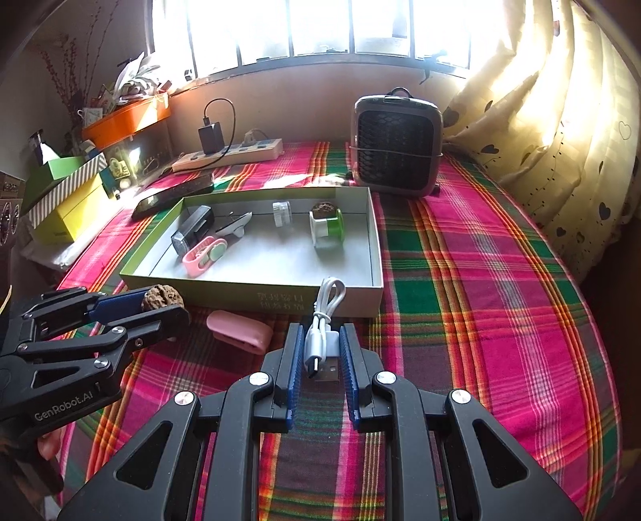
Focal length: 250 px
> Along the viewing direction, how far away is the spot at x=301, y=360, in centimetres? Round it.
Around 10 cm.
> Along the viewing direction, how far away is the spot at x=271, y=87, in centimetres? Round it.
Around 47 cm.
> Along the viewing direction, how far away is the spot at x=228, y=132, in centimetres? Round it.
Around 56 cm.
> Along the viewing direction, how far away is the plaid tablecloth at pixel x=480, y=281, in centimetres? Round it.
Around 20 cm.
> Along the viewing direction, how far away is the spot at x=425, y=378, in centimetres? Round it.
Around 15 cm.
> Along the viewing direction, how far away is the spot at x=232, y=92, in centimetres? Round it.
Around 48 cm.
